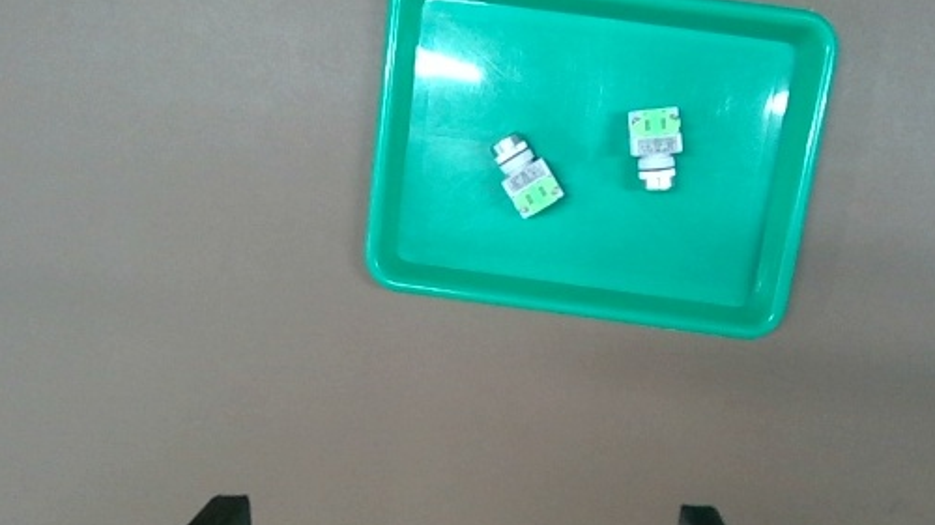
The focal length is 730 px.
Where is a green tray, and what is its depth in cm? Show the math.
Position in the image: (494, 55)
Opposite edges: (379, 123), (810, 178)
Size in pixels = √((810 − 379)² + (178 − 123)²) = 434 px
Physical size ≈ 33.3 cm
Depth = focal length × physical size / size in pixels = 730 × 33.3 / 434 = 56.0 cm
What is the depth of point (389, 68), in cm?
54.9
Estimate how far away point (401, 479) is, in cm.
63.9
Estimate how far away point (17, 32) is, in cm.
57.8
